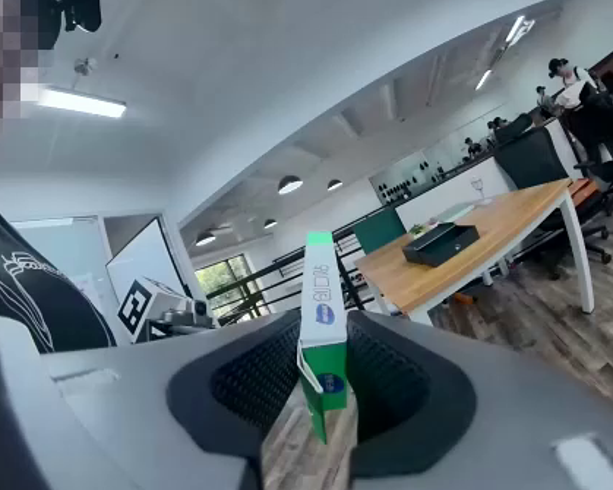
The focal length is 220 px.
Between the box @ column 319, row 303 and the point at column 451, row 111, the one closer to the camera is the box @ column 319, row 303.
The depth of the point at column 372, row 32 is 5.1 feet.
Judging by eye, the point at column 283, row 120 is 7.0 feet from the camera.
The 3D distance between the point at column 250, row 370 and the point at column 372, row 32 comes to 8.9 feet.
